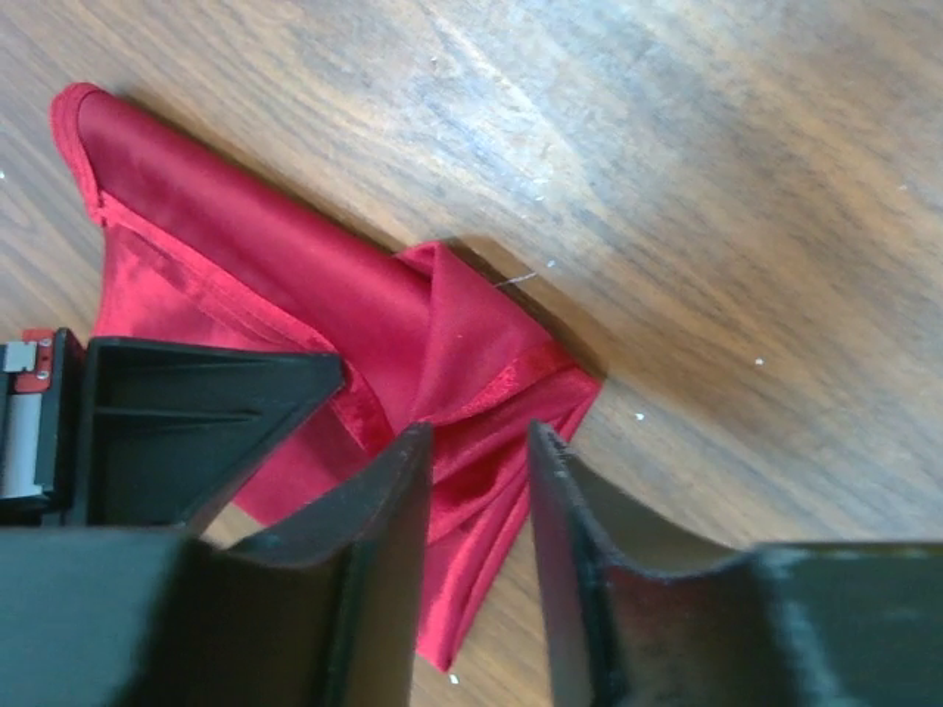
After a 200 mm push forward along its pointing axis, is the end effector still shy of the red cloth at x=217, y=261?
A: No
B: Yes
A: No
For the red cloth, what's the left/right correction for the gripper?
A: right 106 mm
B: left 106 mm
B: left 106 mm
